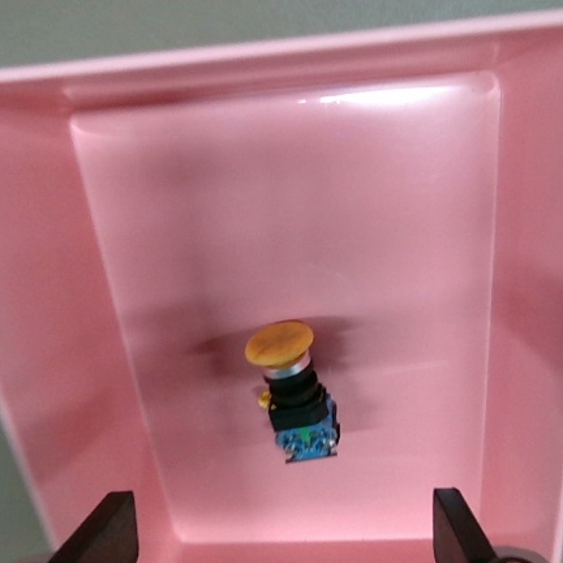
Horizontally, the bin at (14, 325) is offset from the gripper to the left.
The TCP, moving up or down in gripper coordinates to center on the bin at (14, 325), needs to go 2 inches up.
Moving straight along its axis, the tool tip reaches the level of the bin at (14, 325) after 3 inches.
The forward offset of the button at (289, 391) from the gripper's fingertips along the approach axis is 5 inches.
